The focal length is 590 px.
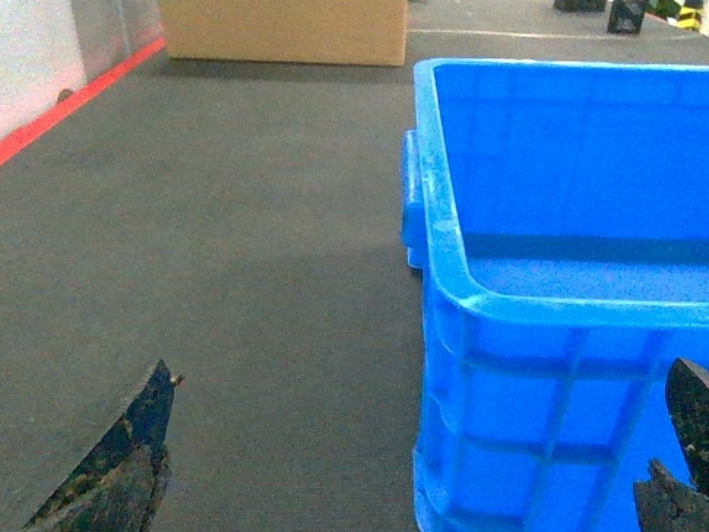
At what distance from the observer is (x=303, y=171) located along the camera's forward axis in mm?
711

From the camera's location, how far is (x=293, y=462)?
0.349 m

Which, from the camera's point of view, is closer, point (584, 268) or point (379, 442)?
point (379, 442)

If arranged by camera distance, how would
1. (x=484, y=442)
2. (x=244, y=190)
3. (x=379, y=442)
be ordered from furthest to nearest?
1. (x=244, y=190)
2. (x=379, y=442)
3. (x=484, y=442)

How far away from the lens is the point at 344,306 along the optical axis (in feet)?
1.560

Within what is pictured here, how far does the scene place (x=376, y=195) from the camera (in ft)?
2.142

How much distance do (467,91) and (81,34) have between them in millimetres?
819

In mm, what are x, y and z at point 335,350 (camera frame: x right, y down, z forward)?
(-14, 61, 432)

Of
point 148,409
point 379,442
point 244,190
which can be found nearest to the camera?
point 148,409

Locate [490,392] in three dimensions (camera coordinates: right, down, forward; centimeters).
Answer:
(5.2, 4.9, 22.8)

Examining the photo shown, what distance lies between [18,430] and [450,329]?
0.295 meters

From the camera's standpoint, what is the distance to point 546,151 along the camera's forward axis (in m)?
0.499

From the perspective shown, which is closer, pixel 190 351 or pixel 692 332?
pixel 692 332

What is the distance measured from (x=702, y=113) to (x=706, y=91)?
1.8 centimetres

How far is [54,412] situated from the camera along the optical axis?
15.10 inches

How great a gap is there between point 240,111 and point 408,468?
68.4cm

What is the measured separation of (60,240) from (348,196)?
289 millimetres

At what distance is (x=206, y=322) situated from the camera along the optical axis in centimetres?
46.0

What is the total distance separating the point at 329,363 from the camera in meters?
0.419

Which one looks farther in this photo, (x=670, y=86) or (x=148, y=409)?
(x=670, y=86)

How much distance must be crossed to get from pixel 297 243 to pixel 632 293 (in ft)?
0.969

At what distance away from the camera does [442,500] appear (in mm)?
280

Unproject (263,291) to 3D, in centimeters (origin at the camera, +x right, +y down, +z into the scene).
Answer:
(-7.4, 2.1, 49.3)
